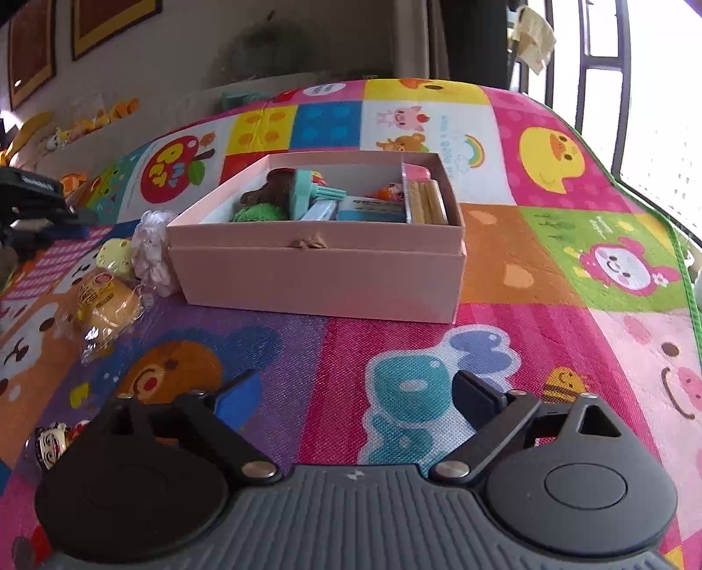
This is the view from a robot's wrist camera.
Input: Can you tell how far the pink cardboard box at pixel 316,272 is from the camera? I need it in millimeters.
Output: 193
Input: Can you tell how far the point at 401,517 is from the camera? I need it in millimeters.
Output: 45
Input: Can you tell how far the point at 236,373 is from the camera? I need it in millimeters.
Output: 178
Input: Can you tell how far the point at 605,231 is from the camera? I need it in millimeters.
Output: 301
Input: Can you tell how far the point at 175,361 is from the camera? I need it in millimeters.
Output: 186
